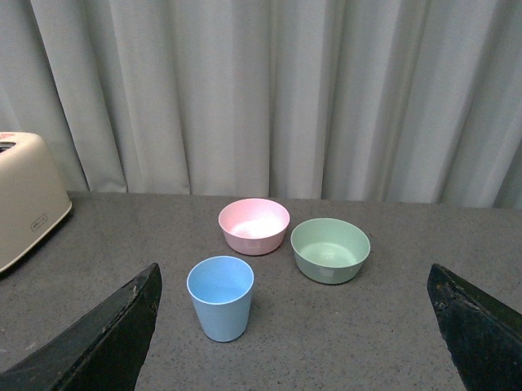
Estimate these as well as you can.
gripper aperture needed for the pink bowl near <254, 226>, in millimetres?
Approx. 114 millimetres.
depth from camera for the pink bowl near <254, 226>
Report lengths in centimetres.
Approx. 60.3 centimetres.
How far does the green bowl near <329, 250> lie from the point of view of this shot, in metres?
Approx. 0.541 metres.
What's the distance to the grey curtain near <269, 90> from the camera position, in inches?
Approx. 23.9 inches.
